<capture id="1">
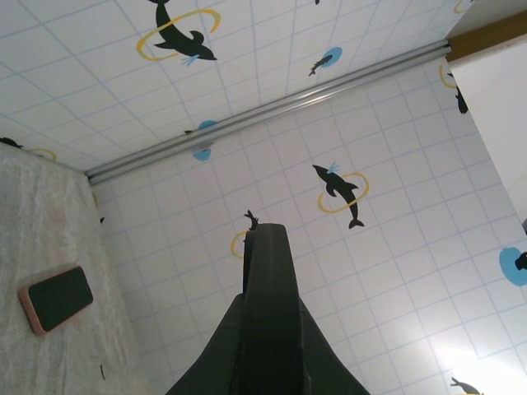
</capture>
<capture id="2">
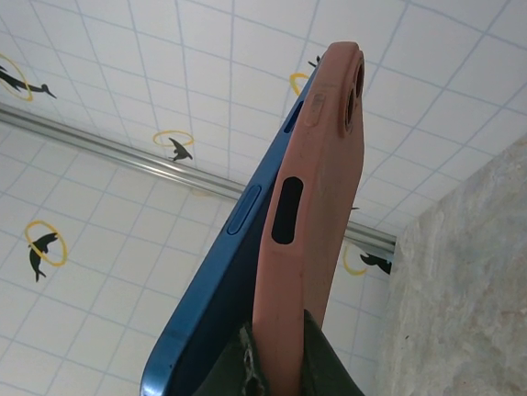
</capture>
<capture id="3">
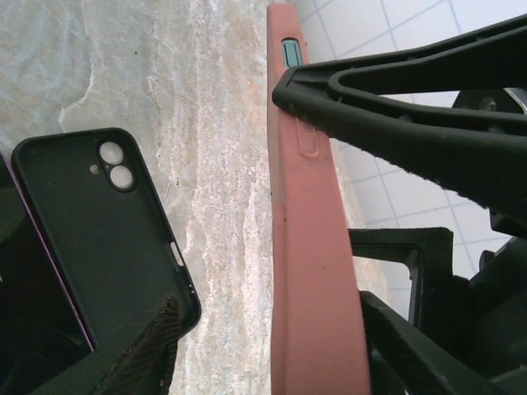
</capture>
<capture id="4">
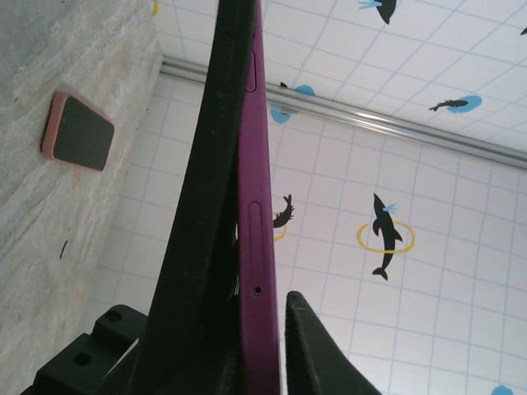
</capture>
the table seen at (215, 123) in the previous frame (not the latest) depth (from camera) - 30.9 centimeters
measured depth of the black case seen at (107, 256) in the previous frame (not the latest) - 19.9 centimeters
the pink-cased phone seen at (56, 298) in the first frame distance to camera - 48.7 centimeters
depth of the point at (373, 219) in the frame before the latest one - 57.9 centimeters
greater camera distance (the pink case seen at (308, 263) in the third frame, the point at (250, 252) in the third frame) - the point at (250, 252) in the third frame
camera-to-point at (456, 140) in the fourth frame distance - 74.9 centimeters
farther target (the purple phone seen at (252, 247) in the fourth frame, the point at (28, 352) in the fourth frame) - the point at (28, 352) in the fourth frame
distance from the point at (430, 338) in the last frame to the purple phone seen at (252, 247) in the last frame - 78.7 centimeters
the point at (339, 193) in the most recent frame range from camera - 72.4 centimeters
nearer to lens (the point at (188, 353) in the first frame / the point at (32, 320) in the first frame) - the point at (32, 320) in the first frame
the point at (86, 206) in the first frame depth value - 69.2 centimeters
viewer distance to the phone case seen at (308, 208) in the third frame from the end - 9.4 centimeters
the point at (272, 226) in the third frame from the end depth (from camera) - 9.1 centimeters
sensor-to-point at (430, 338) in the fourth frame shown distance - 70.0 centimeters
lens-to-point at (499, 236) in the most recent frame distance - 75.6 centimeters
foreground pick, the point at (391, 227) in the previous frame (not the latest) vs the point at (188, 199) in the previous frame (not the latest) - the point at (188, 199) in the previous frame (not the latest)
